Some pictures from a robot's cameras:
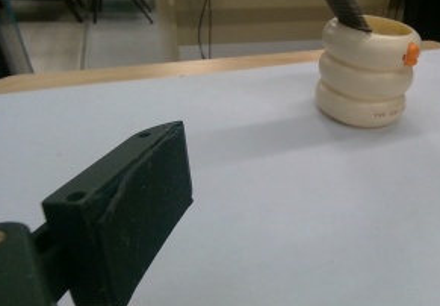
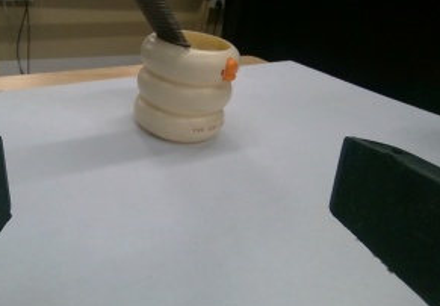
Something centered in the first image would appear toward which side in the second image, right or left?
left
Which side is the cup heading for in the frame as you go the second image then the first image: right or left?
right
